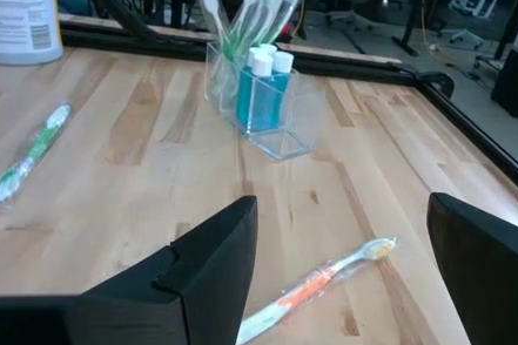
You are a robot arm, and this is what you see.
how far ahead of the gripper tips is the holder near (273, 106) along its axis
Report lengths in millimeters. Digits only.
360
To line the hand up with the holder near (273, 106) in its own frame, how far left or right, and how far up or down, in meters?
left 0.060, then down 0.059
